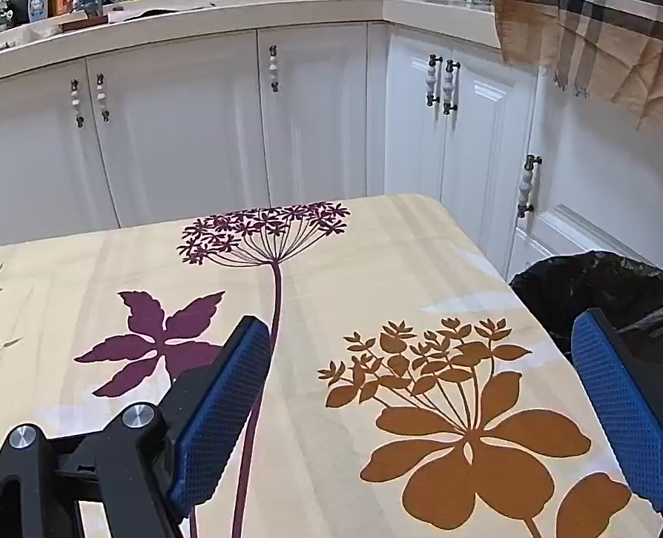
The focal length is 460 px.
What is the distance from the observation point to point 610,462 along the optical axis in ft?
0.687

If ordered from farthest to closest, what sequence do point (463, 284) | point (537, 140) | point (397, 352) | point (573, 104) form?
point (537, 140), point (573, 104), point (463, 284), point (397, 352)

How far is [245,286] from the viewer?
37.3 centimetres

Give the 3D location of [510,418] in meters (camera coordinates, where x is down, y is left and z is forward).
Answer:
(0.094, -0.103, 0.250)

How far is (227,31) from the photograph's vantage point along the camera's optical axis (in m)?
0.967

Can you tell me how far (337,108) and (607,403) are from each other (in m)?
1.191

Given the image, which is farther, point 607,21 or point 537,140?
point 537,140

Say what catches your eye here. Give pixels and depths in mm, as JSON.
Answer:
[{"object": "floral-cloth bench", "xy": [340, 268], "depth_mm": 385}]

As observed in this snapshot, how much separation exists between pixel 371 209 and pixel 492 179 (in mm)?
476

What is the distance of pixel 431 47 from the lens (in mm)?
904

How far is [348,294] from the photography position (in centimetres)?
35.8

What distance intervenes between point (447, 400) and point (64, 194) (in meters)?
1.142

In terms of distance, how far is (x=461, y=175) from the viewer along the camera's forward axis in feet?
3.074

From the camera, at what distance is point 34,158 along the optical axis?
3.193 ft

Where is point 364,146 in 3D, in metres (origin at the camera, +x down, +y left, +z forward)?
(-0.351, -0.091, 1.273)

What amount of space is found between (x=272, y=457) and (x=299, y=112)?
104.7 centimetres

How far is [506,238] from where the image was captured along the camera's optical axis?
2.752 ft

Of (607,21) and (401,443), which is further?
(607,21)
